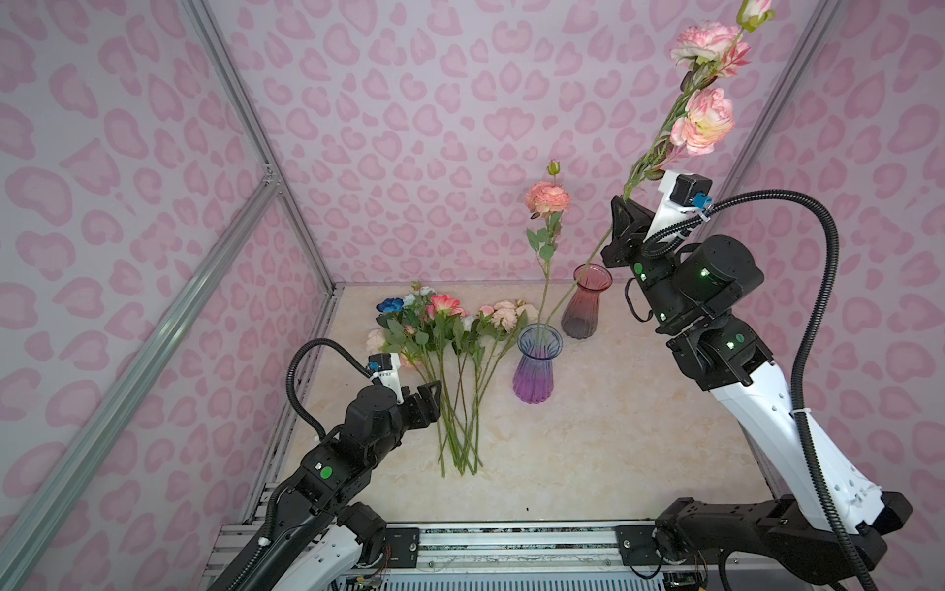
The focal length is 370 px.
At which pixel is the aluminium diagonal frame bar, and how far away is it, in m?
(127, 382), 0.555 m
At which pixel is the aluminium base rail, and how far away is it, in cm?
(466, 550), 76.4 cm
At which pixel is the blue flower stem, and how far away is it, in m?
(388, 305), 1.045 m
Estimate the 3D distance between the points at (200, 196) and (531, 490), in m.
0.924
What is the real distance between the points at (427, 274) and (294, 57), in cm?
66.0
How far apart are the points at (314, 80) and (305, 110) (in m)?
0.074
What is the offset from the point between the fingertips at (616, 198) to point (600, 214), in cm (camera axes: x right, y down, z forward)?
-2.2, 2.3, 0.5
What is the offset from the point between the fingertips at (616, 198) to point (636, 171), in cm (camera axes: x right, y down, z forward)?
1.1, -2.3, -4.5
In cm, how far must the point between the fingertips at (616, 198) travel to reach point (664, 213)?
10.8
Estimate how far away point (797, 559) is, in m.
0.426
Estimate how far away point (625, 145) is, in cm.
92.8
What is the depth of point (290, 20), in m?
0.735
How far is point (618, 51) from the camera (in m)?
0.777
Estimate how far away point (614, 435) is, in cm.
90.4
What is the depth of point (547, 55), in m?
0.788
